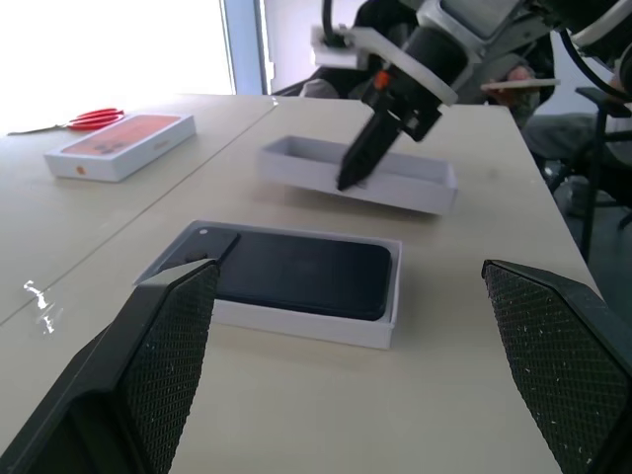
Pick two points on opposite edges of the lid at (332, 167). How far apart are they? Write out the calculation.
True size ~ 17.4 cm
Edge pixels: (260, 153), (456, 191)
Apparent size = sqrt((456 - 260)**2 + (191 - 153)**2) = 200 px
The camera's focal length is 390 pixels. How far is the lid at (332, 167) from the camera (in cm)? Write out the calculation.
Depth = focal length * true size / apparent size = 390 * 17.4 / 200 = 33.9 cm
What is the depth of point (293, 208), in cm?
37.0
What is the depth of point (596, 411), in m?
0.06
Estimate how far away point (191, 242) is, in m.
0.30
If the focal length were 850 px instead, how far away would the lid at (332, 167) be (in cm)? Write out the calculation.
Depth = focal length * true size / apparent size = 850 * 17.4 / 200 = 73.9 cm
